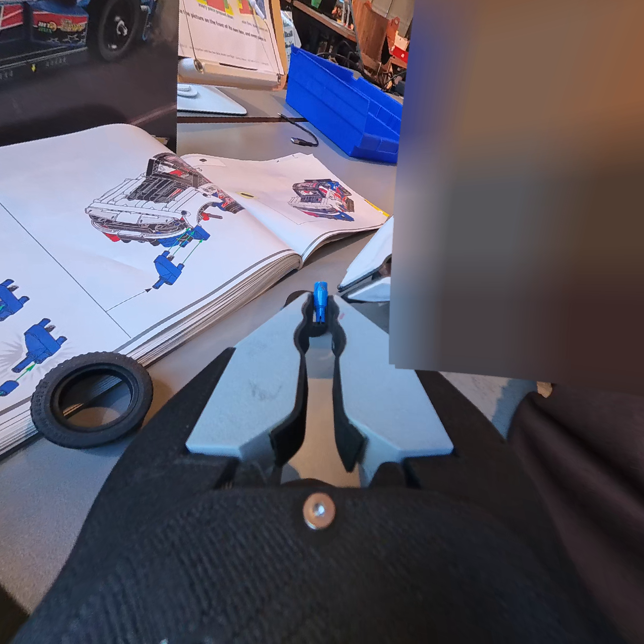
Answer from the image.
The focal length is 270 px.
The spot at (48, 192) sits 19 centimeters from the camera.
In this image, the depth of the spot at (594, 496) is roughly 19 centimeters.
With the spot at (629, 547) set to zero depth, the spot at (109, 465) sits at -3 centimeters.
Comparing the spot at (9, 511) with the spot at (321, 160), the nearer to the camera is the spot at (9, 511).
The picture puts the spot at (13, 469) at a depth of 12 centimeters.
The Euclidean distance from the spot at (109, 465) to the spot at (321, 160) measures 54 centimeters.
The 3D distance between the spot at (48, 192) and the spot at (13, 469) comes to 18 centimeters.
